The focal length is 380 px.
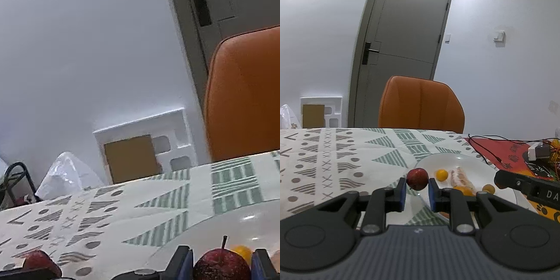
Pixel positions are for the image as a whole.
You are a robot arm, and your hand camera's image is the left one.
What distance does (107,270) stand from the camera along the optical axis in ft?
1.186

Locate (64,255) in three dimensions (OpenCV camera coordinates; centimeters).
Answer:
(-8.9, 12.6, 40.8)

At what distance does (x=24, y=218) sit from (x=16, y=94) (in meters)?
1.473

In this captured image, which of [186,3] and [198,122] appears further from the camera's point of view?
[198,122]

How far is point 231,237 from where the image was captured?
1.009ft

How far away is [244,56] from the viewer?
71.3 centimetres

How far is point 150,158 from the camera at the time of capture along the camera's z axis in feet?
5.922

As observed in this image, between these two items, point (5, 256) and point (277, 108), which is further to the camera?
point (277, 108)

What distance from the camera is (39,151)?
1991 mm

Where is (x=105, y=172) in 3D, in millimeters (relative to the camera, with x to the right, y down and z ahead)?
(-174, 156, 1885)

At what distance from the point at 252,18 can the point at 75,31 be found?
2.701 ft

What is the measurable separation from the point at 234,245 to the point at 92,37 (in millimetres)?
1577

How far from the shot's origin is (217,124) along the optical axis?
674mm

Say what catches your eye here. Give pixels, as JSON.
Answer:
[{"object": "thin stem", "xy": [224, 243]}]

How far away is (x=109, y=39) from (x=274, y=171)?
141.0 centimetres

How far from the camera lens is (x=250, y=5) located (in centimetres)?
153.5

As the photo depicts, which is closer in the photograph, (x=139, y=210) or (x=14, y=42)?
(x=139, y=210)

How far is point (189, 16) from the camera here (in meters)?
1.612
